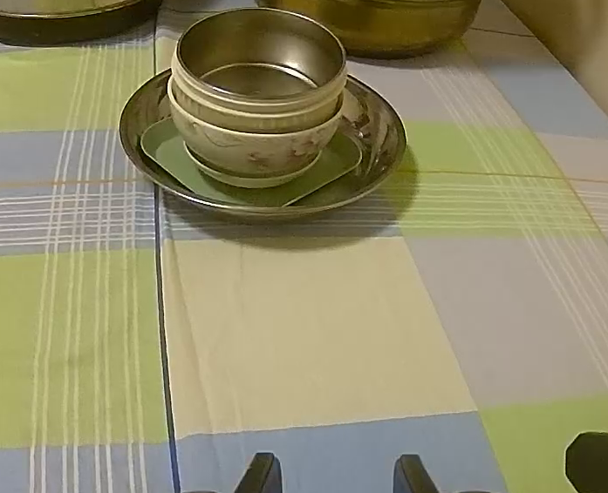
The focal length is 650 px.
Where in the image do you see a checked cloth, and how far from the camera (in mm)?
[270,326], 391 mm

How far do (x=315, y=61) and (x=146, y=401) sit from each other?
26.3cm

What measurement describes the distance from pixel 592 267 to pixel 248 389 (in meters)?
0.28

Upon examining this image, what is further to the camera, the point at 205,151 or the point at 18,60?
the point at 18,60

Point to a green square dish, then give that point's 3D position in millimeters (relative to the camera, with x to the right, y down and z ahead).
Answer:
(331, 169), at (21, -58, 487)

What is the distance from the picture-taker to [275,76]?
0.47 meters

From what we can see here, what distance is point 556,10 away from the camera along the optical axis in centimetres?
73.8

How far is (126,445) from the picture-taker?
0.33 metres

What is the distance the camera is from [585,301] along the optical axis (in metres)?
0.44

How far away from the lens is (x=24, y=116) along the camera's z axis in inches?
20.81

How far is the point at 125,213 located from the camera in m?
0.46

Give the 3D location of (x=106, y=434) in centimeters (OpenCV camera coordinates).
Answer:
(-10.7, 9.9, 32.9)

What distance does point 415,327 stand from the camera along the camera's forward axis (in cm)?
40.3

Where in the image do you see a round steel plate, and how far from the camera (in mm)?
(379, 156), 487 mm

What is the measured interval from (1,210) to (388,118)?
1.000 ft

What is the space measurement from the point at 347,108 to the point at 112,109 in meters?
0.20

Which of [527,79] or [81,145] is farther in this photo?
[527,79]

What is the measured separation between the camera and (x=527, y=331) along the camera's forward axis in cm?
41.0

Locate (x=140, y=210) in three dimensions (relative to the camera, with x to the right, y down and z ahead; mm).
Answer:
(-118, -27, 461)

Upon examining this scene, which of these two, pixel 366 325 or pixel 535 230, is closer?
pixel 366 325

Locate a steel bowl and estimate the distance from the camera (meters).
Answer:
(259, 60), 0.469 meters
